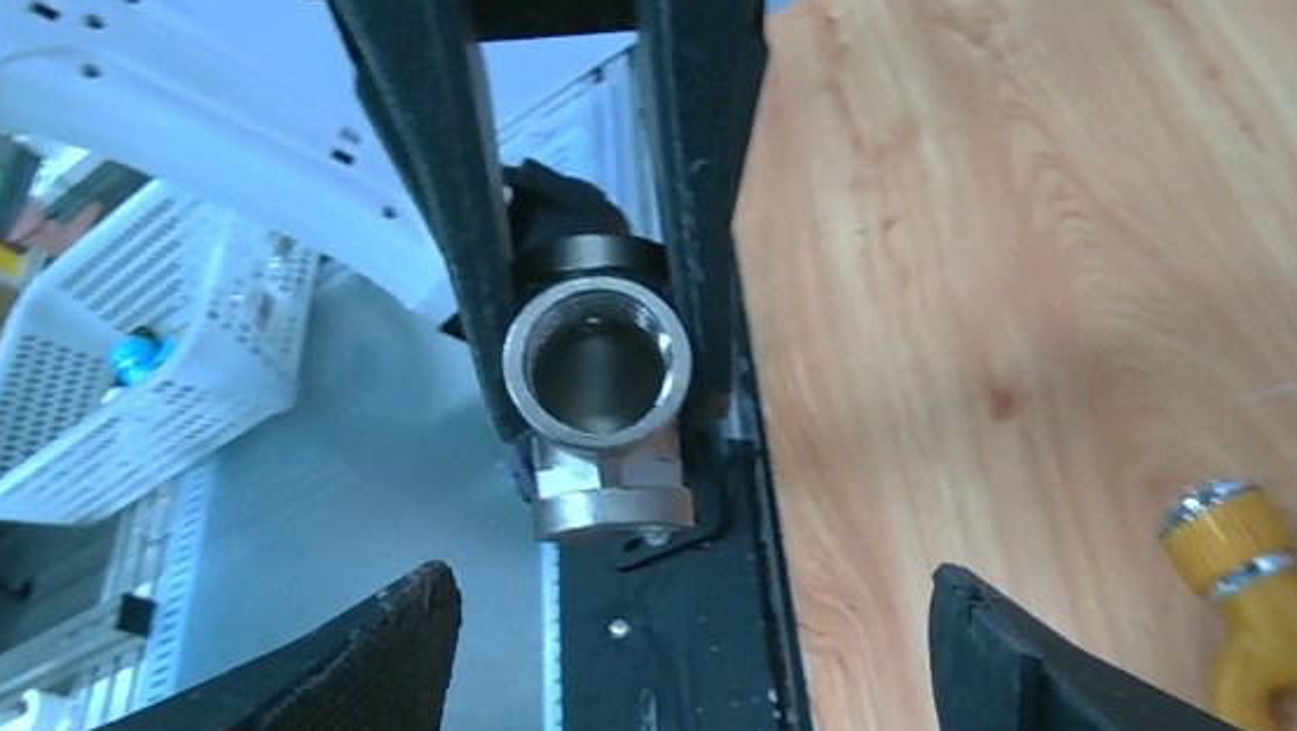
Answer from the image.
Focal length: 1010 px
Test: the grey fitting seen at (598, 345) width greater than 2 in? Write 1 for yes and 0 for no.

0

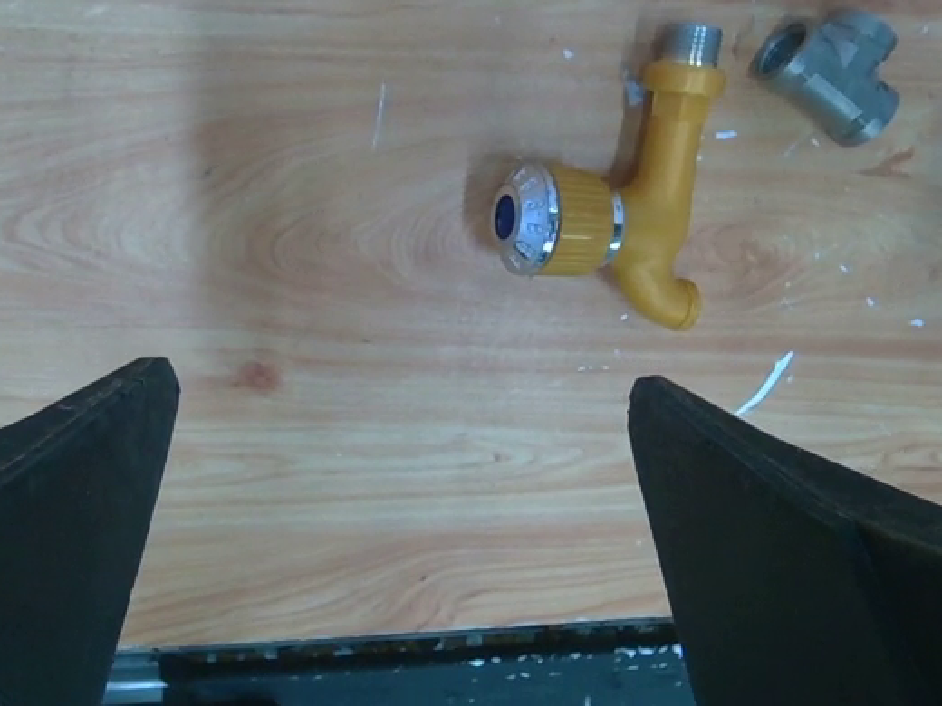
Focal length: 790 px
Test: the short grey fitting width greater than 0.99 in? Write 1 for yes and 0 for no.

1

